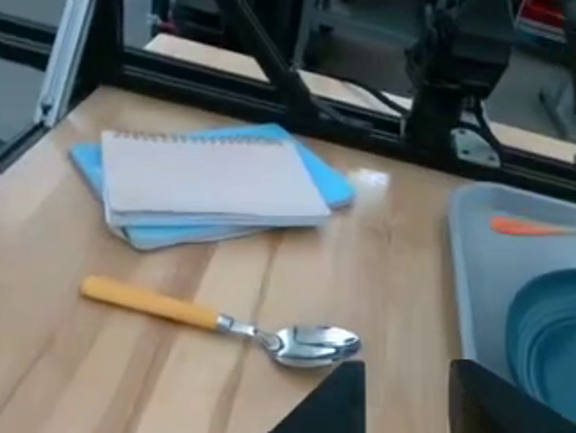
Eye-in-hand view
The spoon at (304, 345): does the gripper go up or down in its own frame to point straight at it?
Down.
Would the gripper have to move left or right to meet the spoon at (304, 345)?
Left.
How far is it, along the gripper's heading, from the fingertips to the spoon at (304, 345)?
Approximately 24.1 cm.
